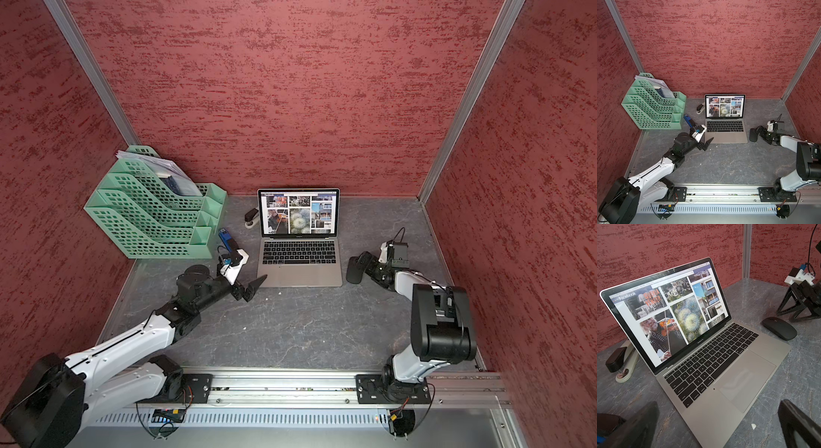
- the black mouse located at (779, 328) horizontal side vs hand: Right
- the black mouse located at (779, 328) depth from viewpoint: 39.6 centimetres
